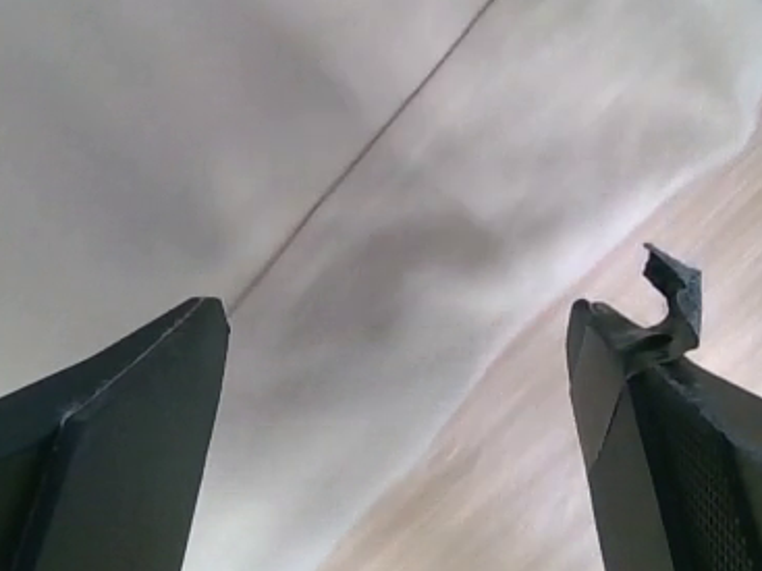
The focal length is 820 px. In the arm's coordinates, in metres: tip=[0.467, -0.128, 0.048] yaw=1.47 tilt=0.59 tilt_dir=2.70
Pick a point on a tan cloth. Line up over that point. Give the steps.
Tan cloth: at (312, 30)
Spot straight below the gripper: (359, 257)
Offset right in the image ≈ -0.009 m
Offset up in the image ≈ 0.049 m
Image right, in the arm's axes = (cos(yaw), sin(yaw)) = (cos(1.47), sin(1.47)) = (0.101, 0.995)
Image up, in the arm's axes = (-sin(yaw), cos(yaw)) = (-0.995, 0.101)
Move = offset right × image right + offset up × image up = -0.009 × (0.101, 0.995) + 0.049 × (-0.995, 0.101) = (-0.050, -0.004) m
New position = tip + move = (0.467, -0.128) + (-0.050, -0.004) = (0.417, -0.132) m
Distance to move = √((-0.050)² + (-0.004)²) = 0.050 m
Already lined up (within 0.02 m)? 0.050 ≥ 0.02, so no
